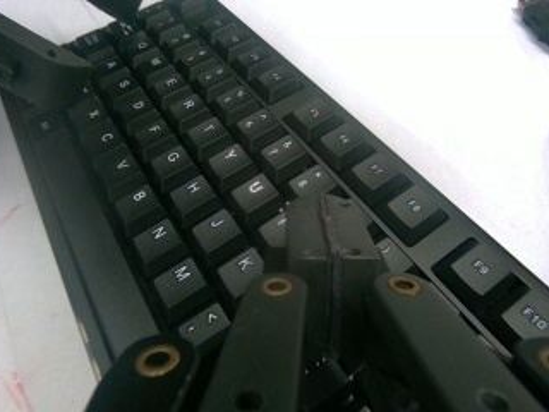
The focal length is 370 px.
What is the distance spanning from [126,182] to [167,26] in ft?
0.342

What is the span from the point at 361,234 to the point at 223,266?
0.179 ft

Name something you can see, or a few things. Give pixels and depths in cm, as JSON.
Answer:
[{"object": "keyboard", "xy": [180, 129], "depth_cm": 16.2}]

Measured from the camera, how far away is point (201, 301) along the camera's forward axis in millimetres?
118

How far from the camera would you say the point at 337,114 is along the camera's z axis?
0.154m

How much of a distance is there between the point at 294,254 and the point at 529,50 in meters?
0.204

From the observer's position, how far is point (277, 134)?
0.153 meters

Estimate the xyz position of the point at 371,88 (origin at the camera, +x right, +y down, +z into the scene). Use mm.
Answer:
(50, -61, 191)

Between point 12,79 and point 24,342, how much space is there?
0.091 metres

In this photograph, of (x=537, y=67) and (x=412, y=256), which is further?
(x=537, y=67)

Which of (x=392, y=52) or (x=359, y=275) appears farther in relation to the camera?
(x=392, y=52)

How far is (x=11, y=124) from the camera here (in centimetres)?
18.0

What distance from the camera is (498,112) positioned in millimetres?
176

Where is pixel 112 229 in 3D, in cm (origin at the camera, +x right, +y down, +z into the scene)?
(-6.0, 0.9, 13.9)

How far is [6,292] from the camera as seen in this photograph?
0.147 m

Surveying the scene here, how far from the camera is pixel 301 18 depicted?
0.228 metres

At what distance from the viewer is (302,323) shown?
0.061 m

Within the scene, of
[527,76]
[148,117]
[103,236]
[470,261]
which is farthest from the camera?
[527,76]
